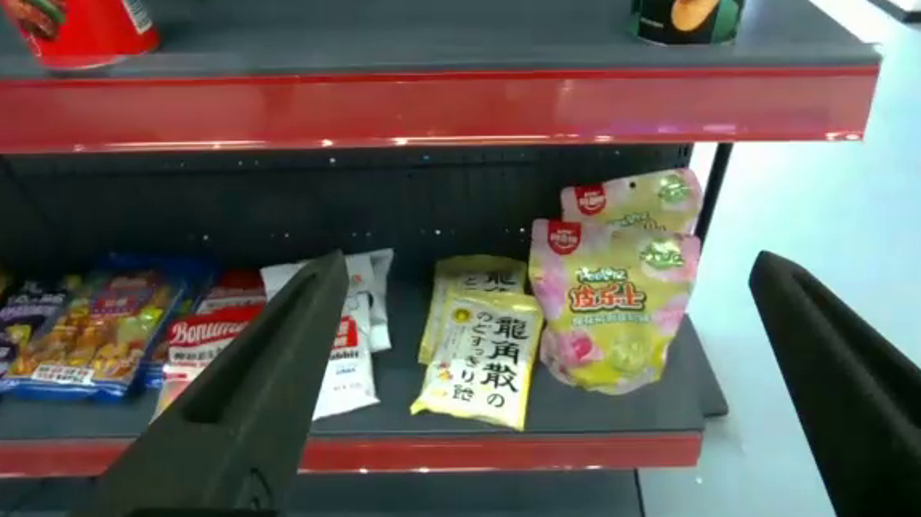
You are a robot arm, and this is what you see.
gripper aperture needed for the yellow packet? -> Probably around 12.0 cm.
